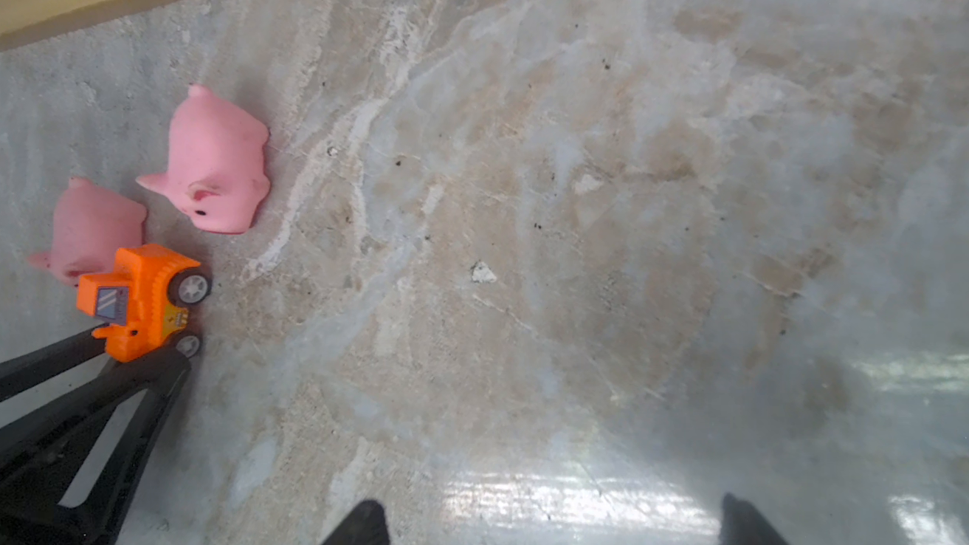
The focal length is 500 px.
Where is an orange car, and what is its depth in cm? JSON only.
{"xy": [156, 283], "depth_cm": 19.3}
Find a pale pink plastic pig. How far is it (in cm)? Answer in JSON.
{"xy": [215, 184], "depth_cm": 17.4}
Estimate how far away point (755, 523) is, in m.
0.083
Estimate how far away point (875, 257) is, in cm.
11.8
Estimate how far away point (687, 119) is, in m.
0.134
